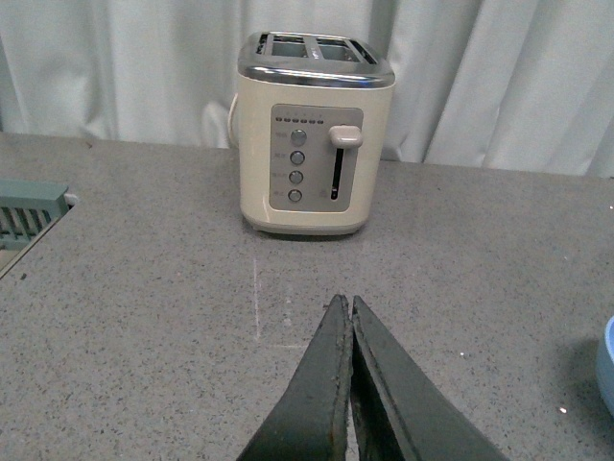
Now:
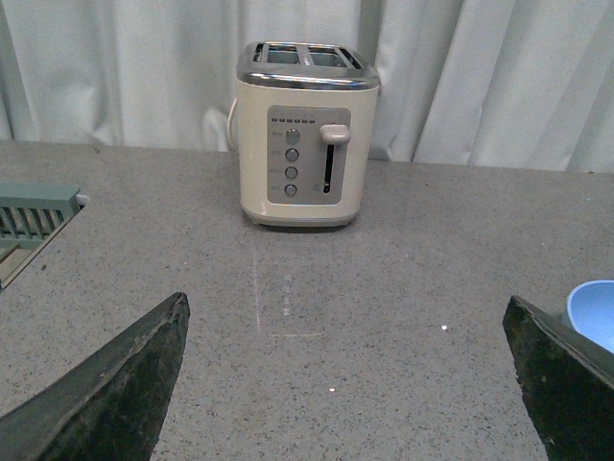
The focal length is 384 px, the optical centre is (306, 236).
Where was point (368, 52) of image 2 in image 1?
[381, 44]
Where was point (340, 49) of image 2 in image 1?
[351, 41]
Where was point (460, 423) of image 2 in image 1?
out of view
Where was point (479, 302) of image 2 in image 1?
[499, 324]
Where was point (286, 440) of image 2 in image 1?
out of view
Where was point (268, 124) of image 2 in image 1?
[271, 124]
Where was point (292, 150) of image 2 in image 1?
[297, 152]
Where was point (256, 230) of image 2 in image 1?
[257, 237]
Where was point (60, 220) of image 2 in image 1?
[47, 221]
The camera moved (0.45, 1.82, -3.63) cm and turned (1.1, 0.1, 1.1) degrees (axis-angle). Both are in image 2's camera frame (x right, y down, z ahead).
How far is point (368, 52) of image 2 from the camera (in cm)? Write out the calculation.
In image 1: (381, 44)
Lens distortion: small
With the camera's turn undone = (381, 44) rotated by (-1.1, -0.1, -1.1) degrees = (376, 52)
Parallax in x = 376 − 368 = 8 px, too small to triangulate
Estimated depth ≈ 61.0 cm
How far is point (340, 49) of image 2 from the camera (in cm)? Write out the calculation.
In image 1: (351, 41)
Lens distortion: small
With the camera's turn undone = (351, 41) rotated by (-1.1, -0.1, -1.1) degrees = (346, 49)
Parallax in x = 346 − 340 = 6 px, too small to triangulate
Estimated depth ≈ 56.2 cm
